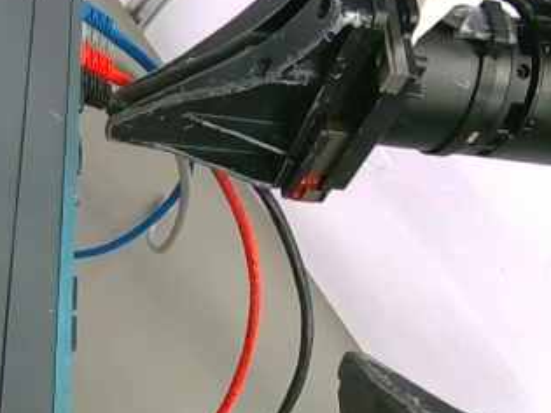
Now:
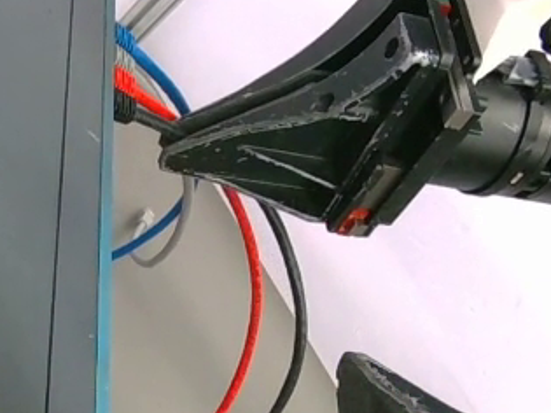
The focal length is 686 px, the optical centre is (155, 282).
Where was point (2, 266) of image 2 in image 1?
out of view
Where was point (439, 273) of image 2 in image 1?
[464, 240]
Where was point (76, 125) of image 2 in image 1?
[38, 105]
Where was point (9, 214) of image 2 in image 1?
out of view
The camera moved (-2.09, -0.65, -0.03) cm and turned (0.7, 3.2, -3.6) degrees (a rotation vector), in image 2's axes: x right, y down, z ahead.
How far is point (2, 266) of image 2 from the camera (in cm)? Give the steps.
Match in image 1: out of view, so can't triangulate
Depth ~ 17.5 cm
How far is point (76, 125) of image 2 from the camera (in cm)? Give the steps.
Match in image 1: (38, 105)
Lens distortion: small
Without the rotation = (38, 105) rotated by (-0.7, -3.2, 3.6) degrees = (10, 104)
Shift in x = 10 - 76 = -66 px
Pixels from centre = 10 - 155 = -145 px
Depth = (focal length * move right - pixels from centre * move ahead) / shift = (686 * (-2.09) - (-145) * (-0.03)) / (-66) = (-1433.74 - 4.35) / (-66) = -1438.09 / (-66) = 21.8 cm
